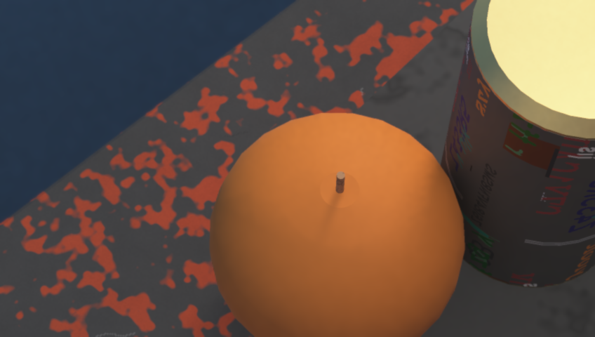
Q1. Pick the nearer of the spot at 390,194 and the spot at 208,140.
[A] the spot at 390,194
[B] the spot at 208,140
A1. [A] the spot at 390,194

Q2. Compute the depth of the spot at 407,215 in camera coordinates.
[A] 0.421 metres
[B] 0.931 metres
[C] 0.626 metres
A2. [A] 0.421 metres

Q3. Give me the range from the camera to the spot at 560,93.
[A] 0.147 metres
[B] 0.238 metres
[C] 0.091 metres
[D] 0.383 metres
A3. [D] 0.383 metres

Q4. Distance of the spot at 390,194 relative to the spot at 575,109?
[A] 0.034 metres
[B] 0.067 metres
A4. [B] 0.067 metres

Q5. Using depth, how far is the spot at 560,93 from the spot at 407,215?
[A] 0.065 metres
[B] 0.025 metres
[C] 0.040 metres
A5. [A] 0.065 metres

